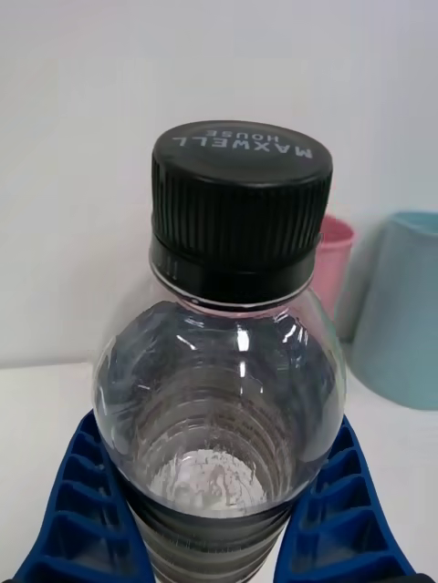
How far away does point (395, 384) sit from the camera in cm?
46.0

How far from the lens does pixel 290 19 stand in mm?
359

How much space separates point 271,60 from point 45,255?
322 mm

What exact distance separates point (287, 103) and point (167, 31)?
14.3 cm

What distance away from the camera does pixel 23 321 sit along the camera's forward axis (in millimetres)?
430

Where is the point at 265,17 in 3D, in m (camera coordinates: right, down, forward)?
(0.047, -0.274, 0.353)

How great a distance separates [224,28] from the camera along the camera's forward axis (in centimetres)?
34.8

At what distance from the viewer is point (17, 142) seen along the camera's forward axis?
347 millimetres

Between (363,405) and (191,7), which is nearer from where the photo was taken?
(191,7)

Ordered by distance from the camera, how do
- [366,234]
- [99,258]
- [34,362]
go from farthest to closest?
[366,234] > [34,362] > [99,258]

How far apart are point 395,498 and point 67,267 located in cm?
41.8

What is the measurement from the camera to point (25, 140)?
0.35 m

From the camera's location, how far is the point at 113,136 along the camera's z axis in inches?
14.39

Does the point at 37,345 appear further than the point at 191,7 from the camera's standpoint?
Yes

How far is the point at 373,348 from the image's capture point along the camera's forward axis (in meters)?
0.48

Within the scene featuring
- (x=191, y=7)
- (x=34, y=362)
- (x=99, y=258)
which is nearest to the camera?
(x=191, y=7)

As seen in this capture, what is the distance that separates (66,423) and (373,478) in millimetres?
325

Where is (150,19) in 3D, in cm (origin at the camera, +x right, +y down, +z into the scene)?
(-6.3, -25.5, 33.0)

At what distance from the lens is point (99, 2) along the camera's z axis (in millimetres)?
316

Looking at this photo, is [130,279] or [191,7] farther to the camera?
[130,279]

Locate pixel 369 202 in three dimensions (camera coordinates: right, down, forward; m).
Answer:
(0.203, -0.122, 0.478)

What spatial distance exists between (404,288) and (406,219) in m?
0.12

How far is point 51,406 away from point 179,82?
37.4 cm
